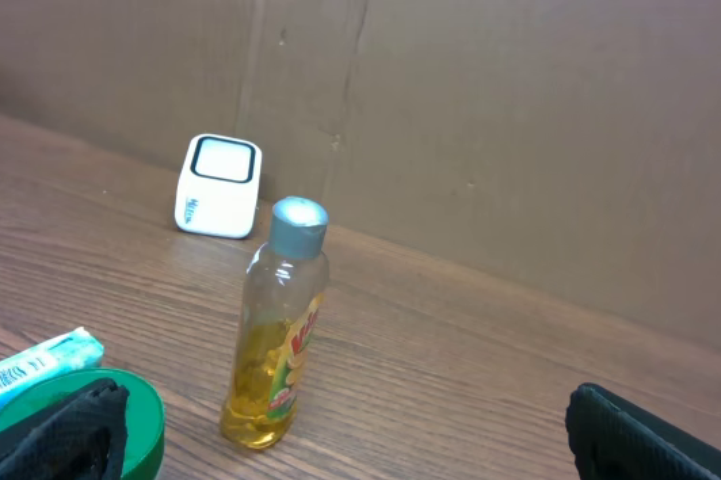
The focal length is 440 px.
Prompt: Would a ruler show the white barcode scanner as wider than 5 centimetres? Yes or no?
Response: yes

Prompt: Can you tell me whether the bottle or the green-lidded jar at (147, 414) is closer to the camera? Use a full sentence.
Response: For the bottle versus the green-lidded jar at (147, 414), closer to the camera is the green-lidded jar.

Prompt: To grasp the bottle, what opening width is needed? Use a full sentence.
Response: The span of the bottle from edge to edge is 4.0 centimetres.

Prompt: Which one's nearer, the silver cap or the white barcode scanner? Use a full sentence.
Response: Comparing how far the silver cap and the white barcode scanner are from the camera, the nearer is the silver cap.

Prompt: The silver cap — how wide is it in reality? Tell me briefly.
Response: The silver cap is approximately 2.8 centimetres in width.

